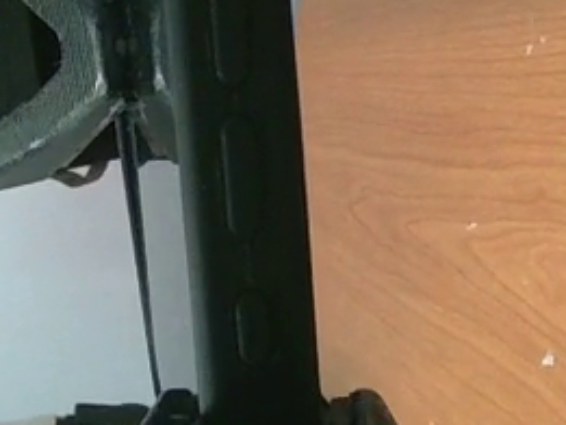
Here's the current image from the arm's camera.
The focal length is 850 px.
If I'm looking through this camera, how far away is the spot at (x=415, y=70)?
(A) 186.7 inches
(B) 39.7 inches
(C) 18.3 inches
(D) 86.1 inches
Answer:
(C)
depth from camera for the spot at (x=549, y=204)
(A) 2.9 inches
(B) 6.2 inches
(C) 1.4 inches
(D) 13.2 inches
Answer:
(D)
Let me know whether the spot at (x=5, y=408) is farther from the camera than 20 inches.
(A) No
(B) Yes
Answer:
(B)
